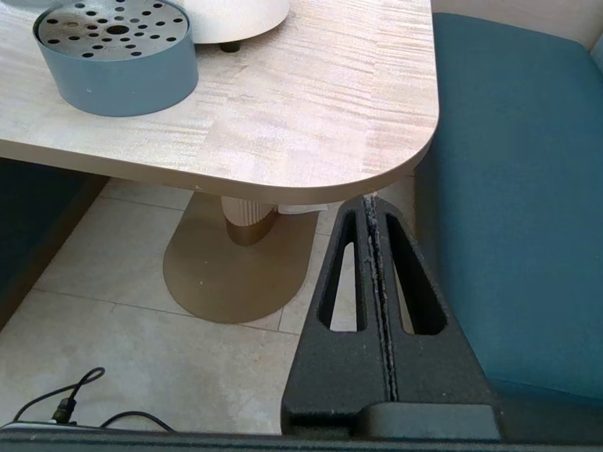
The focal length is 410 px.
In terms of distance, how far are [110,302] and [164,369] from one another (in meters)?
0.23

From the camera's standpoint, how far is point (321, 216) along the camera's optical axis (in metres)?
1.26

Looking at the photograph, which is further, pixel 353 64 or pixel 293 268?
pixel 293 268

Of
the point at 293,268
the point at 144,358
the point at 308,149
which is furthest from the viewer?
the point at 293,268

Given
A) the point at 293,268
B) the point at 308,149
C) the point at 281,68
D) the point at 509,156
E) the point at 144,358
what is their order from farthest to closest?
the point at 293,268 > the point at 144,358 > the point at 509,156 > the point at 281,68 > the point at 308,149

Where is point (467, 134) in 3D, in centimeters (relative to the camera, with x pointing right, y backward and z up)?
(36.8, -88.1, 20.6)

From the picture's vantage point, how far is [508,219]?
728 millimetres

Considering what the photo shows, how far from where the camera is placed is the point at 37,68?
1.270 ft

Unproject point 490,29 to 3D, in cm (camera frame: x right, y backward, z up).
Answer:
(58.4, -121.5, 61.2)

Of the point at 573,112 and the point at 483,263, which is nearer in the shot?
the point at 483,263

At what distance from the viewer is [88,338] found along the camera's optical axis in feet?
3.21

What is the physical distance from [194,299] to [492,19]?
1.24 meters

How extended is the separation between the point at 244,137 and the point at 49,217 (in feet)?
2.93

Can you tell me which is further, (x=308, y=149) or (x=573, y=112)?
(x=573, y=112)

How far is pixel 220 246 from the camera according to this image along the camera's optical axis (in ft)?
3.80

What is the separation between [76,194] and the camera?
1.12m

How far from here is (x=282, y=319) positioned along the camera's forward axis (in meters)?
1.04

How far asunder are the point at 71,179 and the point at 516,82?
119.0 centimetres

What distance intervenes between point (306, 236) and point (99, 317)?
568mm

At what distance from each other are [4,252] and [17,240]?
0.131 ft

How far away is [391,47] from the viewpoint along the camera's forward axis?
0.46 metres

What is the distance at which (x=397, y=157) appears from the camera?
340 millimetres

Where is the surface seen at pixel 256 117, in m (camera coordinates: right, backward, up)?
(-0.040, -0.363, 0.097)
